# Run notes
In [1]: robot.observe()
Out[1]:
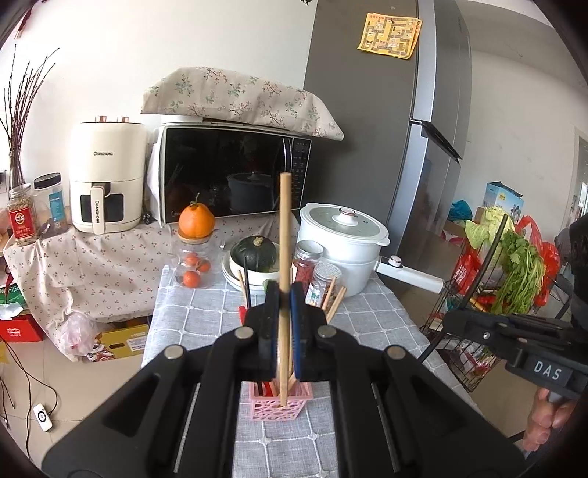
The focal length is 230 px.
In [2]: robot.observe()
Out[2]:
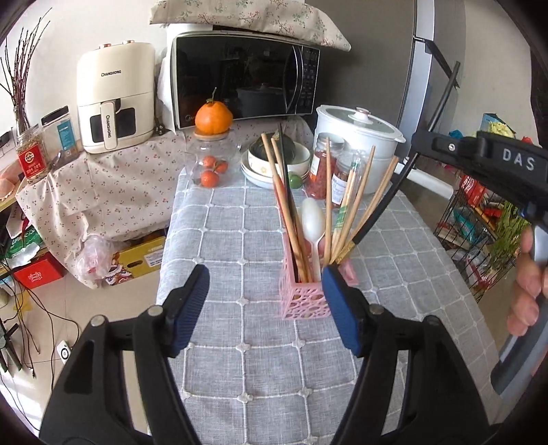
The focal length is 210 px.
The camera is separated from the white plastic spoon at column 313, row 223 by 241 millimetres.
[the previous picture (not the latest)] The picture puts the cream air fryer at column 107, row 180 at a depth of 412 millimetres.
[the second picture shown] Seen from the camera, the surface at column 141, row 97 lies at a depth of 405 millimetres.
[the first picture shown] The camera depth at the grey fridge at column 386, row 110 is 619 millimetres.
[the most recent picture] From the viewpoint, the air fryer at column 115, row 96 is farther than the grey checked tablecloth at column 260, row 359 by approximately 133 millimetres.
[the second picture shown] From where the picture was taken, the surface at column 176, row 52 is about 332 millimetres away.
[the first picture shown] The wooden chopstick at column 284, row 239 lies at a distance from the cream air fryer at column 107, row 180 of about 520 millimetres.
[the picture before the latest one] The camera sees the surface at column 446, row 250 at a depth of 1862 millimetres.
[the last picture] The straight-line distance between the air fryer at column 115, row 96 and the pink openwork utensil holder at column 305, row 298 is 567 millimetres.
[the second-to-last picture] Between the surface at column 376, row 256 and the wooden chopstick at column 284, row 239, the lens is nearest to the wooden chopstick at column 284, row 239.
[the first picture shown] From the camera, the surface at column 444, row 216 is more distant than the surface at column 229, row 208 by 489 millimetres.
